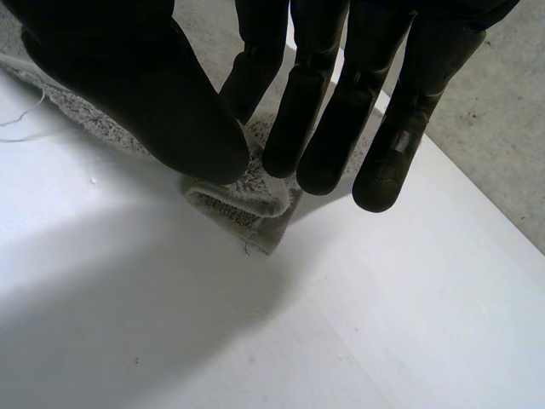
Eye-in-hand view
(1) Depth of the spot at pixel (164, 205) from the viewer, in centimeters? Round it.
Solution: 18 cm.
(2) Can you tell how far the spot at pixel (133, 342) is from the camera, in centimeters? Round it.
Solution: 13 cm.
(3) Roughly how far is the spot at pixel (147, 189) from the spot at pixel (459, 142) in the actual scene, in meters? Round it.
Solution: 0.60 m.
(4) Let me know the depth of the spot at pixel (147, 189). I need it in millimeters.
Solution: 185 mm.
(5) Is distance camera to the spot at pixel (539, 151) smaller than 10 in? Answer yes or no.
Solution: No.
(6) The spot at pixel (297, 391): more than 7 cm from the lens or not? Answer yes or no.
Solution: Yes.
